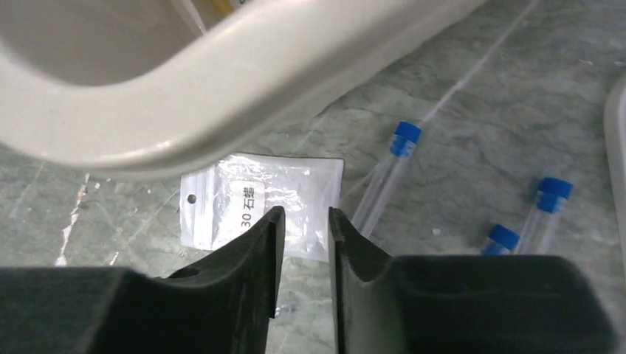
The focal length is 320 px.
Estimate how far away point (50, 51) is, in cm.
4.9
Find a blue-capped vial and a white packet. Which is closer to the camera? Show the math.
Blue-capped vial: pixel (555, 188), depth ≈ 16.3 cm
White packet: pixel (251, 184), depth ≈ 19.0 cm
Compare the depths: 16.3 < 19.0
Closer to the camera: blue-capped vial
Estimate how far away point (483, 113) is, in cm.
17.3
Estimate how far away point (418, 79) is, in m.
0.177
